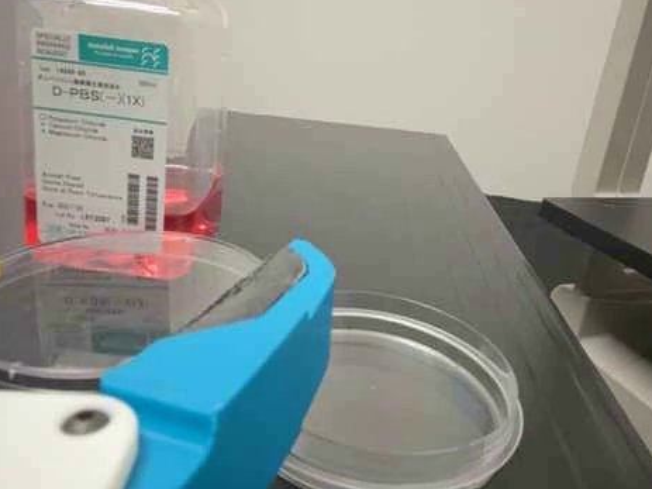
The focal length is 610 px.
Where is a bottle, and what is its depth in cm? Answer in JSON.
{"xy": [121, 41], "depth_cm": 24.1}
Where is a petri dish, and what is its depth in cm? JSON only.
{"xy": [416, 419], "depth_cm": 19.9}
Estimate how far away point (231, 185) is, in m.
0.419
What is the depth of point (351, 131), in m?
0.634
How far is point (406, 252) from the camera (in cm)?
33.4
